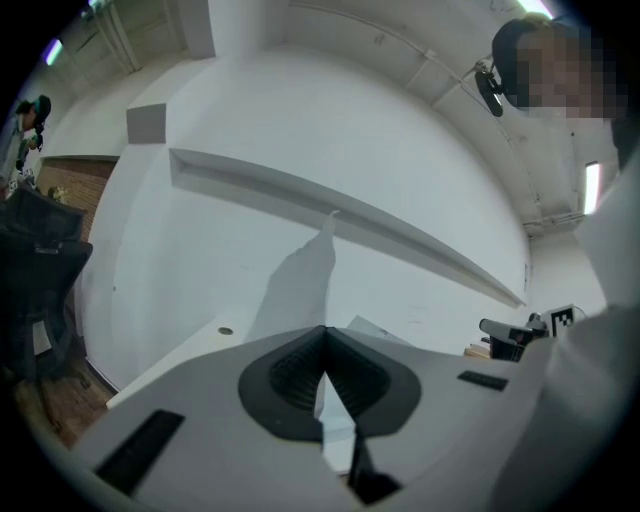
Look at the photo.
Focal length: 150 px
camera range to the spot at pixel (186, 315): 58.5 cm
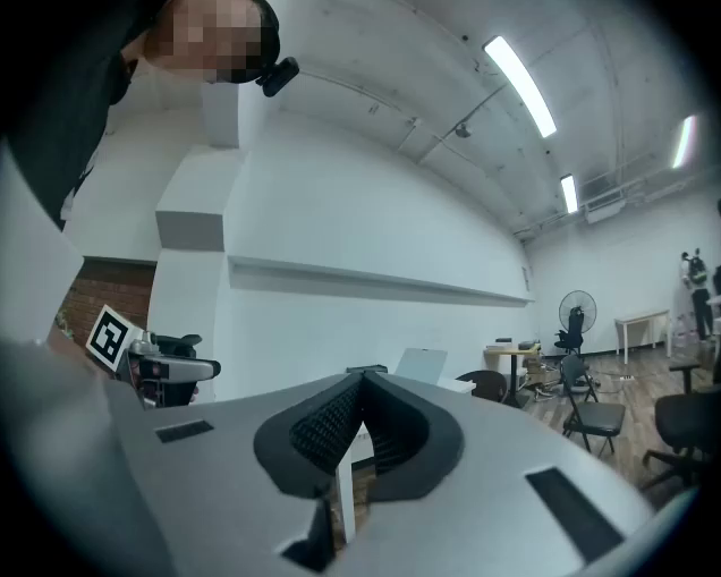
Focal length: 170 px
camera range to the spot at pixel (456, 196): 210.3 cm
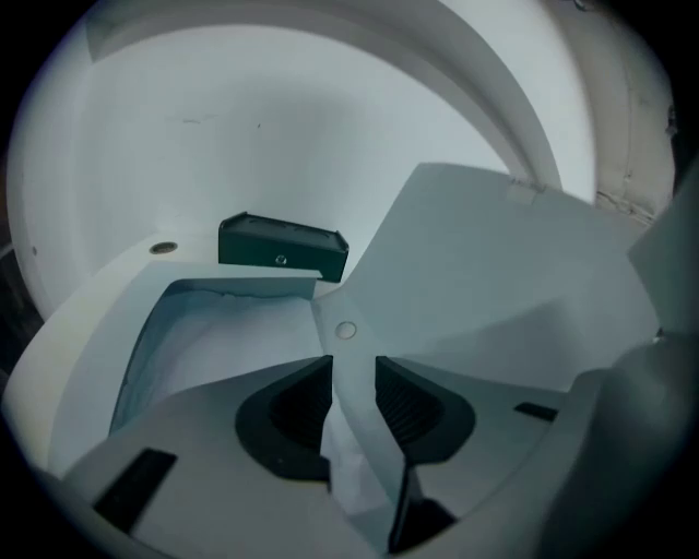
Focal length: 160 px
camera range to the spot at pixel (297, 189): 35.6 cm
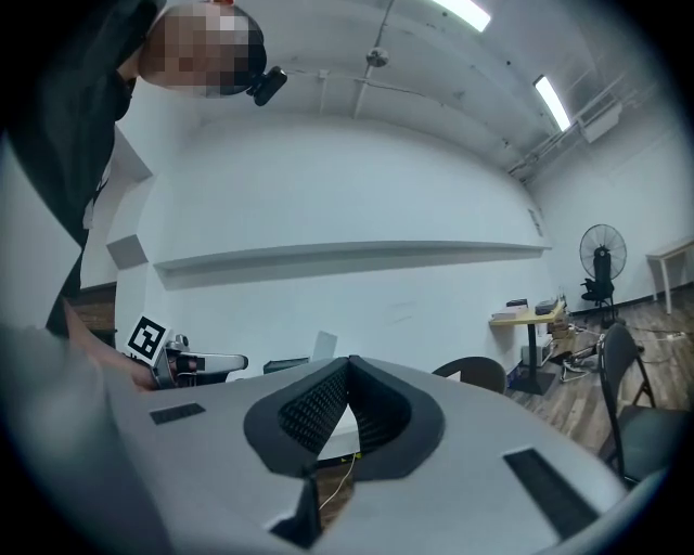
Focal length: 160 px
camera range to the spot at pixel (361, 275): 112.6 cm
